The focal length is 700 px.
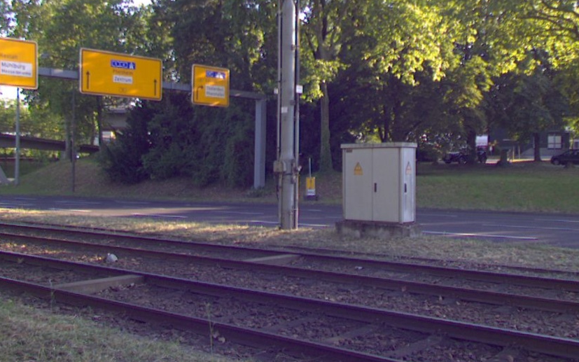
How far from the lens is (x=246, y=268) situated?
10796 millimetres

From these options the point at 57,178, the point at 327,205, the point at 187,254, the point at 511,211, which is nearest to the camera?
the point at 187,254

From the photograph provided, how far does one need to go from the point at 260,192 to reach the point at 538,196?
15.4 m

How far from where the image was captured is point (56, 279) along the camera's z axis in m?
9.94

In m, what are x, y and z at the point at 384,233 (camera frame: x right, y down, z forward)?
(1.74, 0.94, 12.99)

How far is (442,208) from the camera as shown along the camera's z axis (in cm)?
3069

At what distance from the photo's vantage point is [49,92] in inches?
2545

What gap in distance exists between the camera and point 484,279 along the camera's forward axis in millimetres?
9843

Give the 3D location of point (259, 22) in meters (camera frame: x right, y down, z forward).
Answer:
(-1.67, -8.59, 38.49)

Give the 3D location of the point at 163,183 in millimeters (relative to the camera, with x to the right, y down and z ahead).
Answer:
(-8768, 169, 48415)

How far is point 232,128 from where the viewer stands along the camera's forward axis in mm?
45070

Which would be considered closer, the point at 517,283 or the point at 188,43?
the point at 517,283

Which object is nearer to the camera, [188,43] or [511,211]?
[511,211]

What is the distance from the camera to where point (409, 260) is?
11489mm

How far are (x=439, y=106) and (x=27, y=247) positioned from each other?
32.5m

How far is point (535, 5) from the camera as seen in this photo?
30.3m

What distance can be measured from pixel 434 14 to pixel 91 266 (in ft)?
82.8

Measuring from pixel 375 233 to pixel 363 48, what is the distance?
30.0 meters

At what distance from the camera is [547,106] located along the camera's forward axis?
6503cm

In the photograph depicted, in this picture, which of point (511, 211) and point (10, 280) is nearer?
point (10, 280)

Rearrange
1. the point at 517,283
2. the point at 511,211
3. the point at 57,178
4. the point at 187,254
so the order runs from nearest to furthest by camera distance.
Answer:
the point at 517,283 → the point at 187,254 → the point at 511,211 → the point at 57,178

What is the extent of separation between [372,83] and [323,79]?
5002mm

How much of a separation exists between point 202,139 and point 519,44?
21.8m
